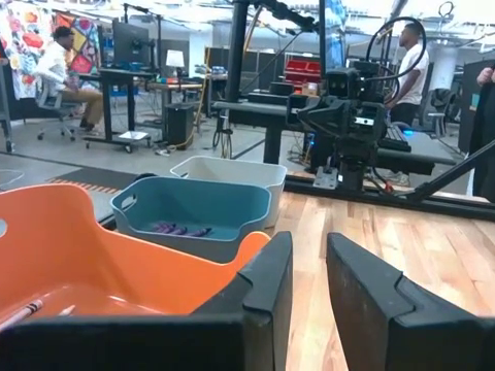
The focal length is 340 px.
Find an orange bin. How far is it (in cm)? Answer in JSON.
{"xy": [63, 262], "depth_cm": 35.8}
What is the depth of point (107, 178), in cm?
313.8
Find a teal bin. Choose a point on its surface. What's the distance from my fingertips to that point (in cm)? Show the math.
Where the fingertips would meet: pixel (311, 246), depth ~ 11.0 cm
Teal bin: pixel (226, 207), depth ~ 53.9 cm
Ahead = object depth - fingertip depth = 53.9 - 11.0 = 42.9 cm
Right of the fingertips ~ -9.7 cm
Down from the fingertips ~ 1.2 cm
Total distance = sqrt(ahead**2 + right**2 + down**2) = sqrt(42.9**2 + (-9.7)**2 + 1.2**2) = 44.0 cm
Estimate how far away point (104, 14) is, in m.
4.940
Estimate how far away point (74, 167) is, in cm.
332.5
